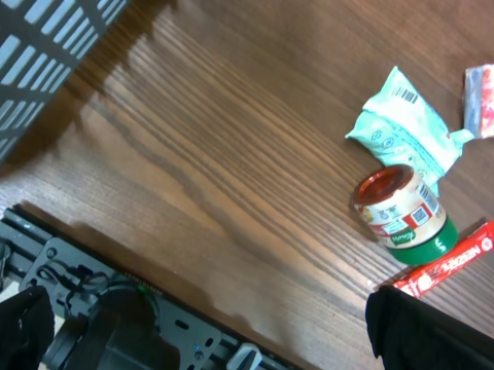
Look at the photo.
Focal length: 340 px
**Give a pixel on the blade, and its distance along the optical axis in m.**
I can't tell, because I don't see any blade.

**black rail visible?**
yes

